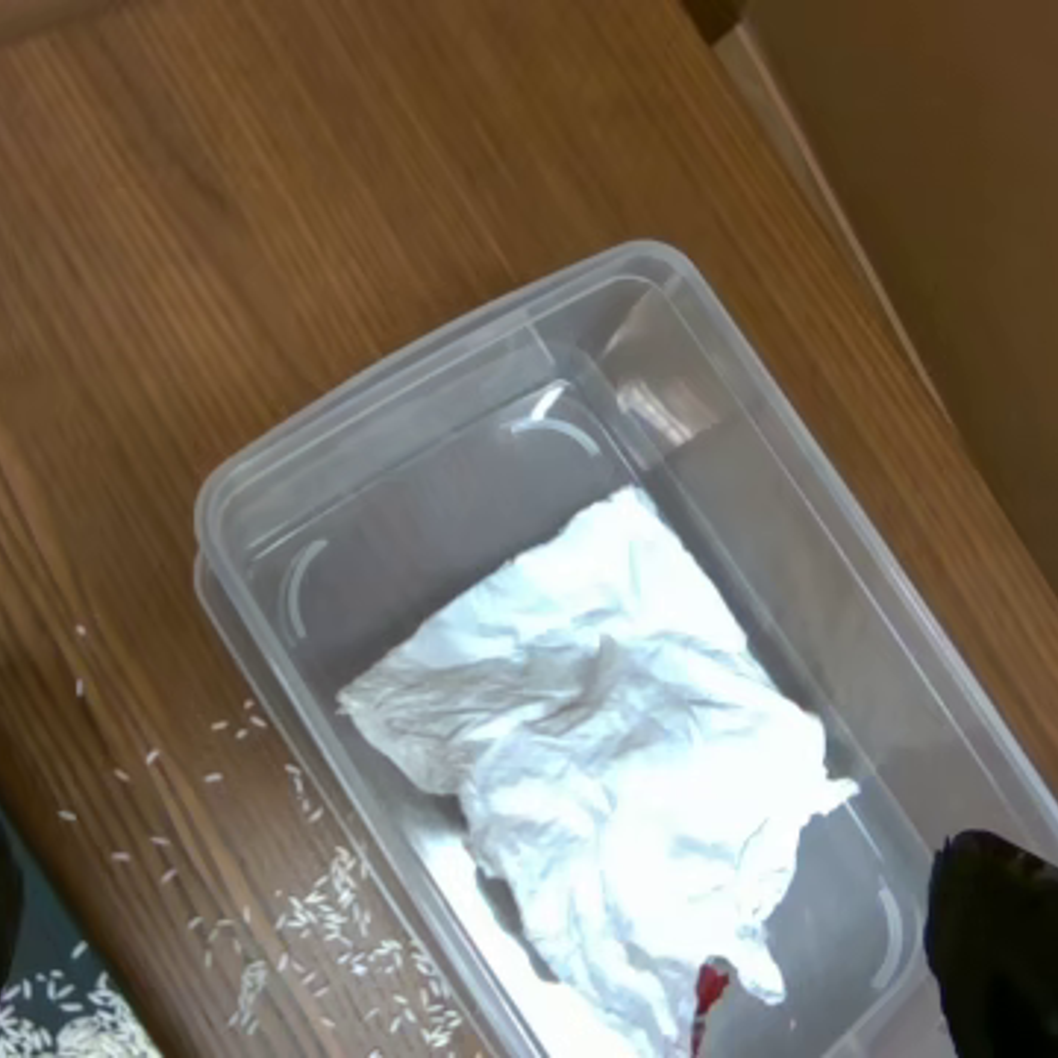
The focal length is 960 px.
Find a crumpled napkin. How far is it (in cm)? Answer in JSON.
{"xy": [609, 739], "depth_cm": 33.3}
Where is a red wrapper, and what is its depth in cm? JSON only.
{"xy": [712, 994], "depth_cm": 33.8}
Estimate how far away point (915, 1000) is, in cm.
39.1
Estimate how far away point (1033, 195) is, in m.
0.41
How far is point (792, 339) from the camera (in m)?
0.46
